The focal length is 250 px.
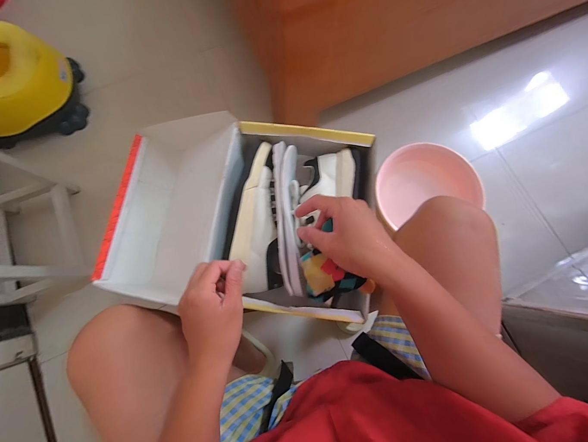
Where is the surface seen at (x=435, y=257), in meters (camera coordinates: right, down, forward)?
(0.197, 0.050, 0.349)

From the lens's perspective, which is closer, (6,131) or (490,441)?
(490,441)

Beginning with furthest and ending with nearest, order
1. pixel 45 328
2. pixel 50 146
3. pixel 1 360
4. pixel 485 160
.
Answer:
pixel 485 160 → pixel 50 146 → pixel 45 328 → pixel 1 360

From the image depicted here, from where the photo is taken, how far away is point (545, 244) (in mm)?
905

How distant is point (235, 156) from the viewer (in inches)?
16.22

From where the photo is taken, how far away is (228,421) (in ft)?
1.090

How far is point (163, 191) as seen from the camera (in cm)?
51.7

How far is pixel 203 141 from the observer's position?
566mm

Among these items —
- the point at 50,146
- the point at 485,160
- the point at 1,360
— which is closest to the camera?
the point at 1,360

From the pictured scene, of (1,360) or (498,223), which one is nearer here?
(1,360)

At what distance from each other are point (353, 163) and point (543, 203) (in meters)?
1.326

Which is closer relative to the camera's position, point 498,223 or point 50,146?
point 50,146

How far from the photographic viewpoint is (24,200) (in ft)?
2.635

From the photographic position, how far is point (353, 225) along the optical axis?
0.251 meters

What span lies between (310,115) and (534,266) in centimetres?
104.6

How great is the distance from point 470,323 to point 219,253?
0.329m

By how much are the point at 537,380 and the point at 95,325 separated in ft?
1.637

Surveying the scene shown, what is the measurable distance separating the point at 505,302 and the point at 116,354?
82.5cm

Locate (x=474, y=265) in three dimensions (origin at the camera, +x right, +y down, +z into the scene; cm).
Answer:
(24.4, 6.0, 33.9)

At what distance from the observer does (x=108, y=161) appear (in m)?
0.903

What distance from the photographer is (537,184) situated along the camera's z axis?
3.874ft

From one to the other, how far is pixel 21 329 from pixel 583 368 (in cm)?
136.6

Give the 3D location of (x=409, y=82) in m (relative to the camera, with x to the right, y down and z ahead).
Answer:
(0.616, -0.741, 1.338)
